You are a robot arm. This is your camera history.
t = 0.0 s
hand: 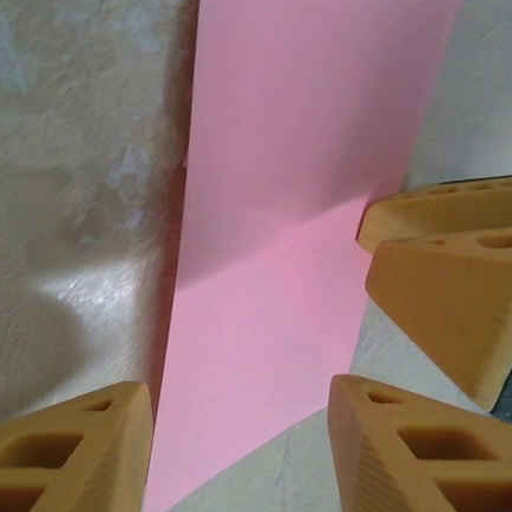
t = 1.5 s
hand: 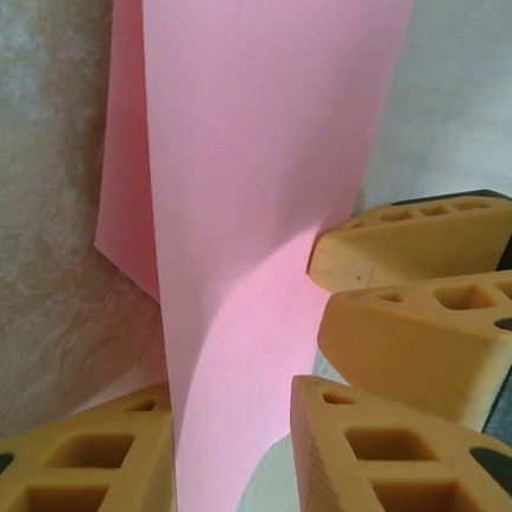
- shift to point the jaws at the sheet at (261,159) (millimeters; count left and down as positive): [-6, -39]
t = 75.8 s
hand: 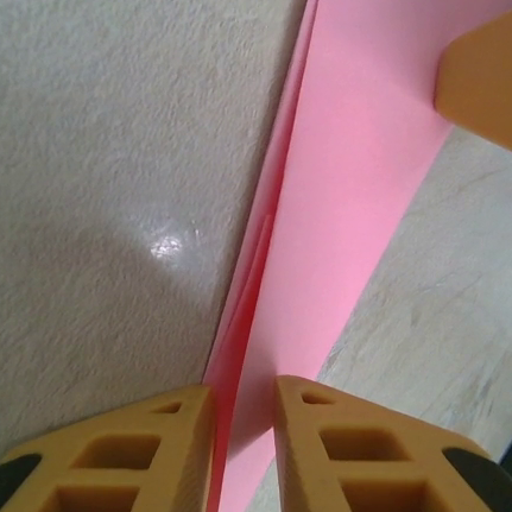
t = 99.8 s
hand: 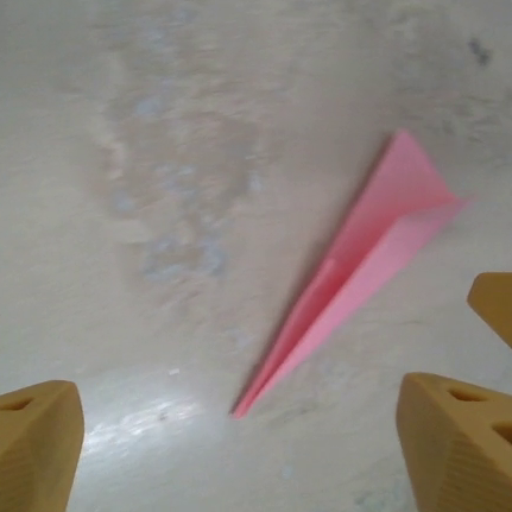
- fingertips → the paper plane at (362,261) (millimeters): 204
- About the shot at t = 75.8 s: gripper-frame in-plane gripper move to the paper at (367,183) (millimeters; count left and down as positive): [-30, -35]
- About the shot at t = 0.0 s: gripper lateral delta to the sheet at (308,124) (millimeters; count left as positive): -19
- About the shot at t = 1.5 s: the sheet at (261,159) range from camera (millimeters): 107
